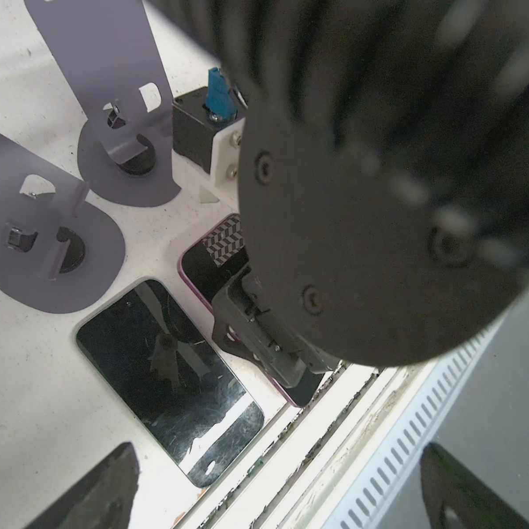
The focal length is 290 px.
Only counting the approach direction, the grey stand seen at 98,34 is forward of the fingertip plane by 14.1 cm.
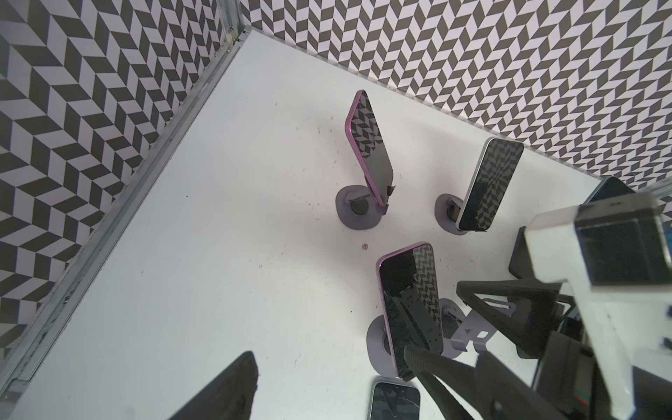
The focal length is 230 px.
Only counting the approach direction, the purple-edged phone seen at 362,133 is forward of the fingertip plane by 26.0 cm.
